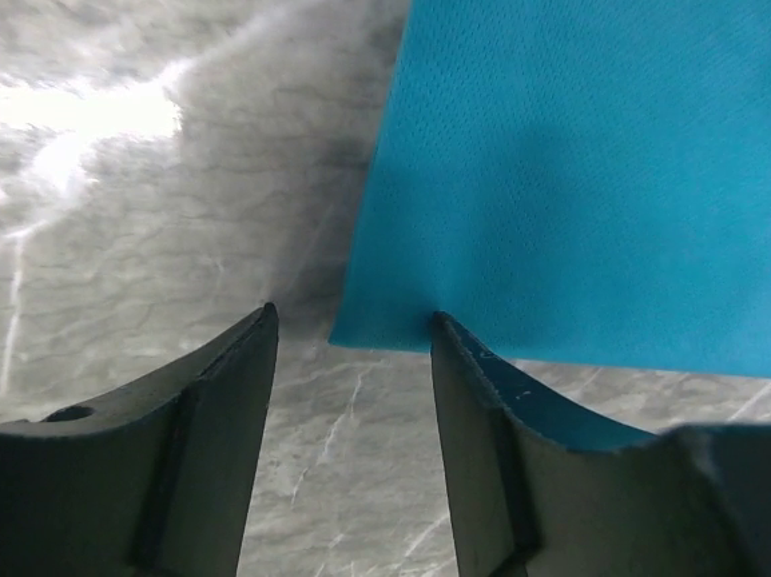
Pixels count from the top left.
Centering the tool tip on the teal cloth at pixel (584, 186) calls for a sideways translation of 6.2 cm right.
Counting only the direction the gripper points, the teal cloth at pixel (584, 186) is ahead of the jaw tips by 2.3 cm.
